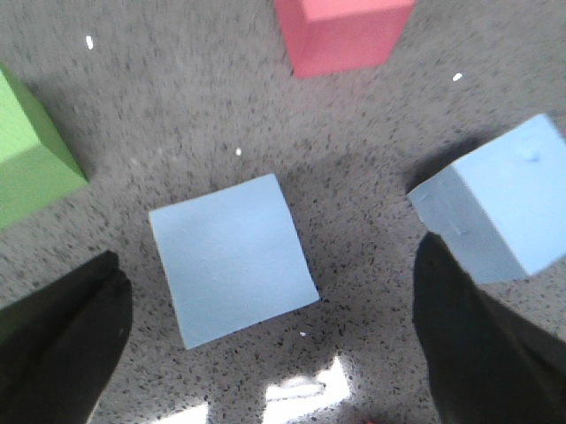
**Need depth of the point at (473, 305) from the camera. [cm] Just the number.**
8.2

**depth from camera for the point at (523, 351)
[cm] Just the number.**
6.9

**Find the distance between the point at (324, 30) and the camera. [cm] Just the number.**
23.4

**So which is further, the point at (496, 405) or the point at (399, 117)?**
point at (399, 117)

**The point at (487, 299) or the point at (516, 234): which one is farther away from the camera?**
point at (516, 234)

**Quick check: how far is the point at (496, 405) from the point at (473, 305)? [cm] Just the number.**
1.7

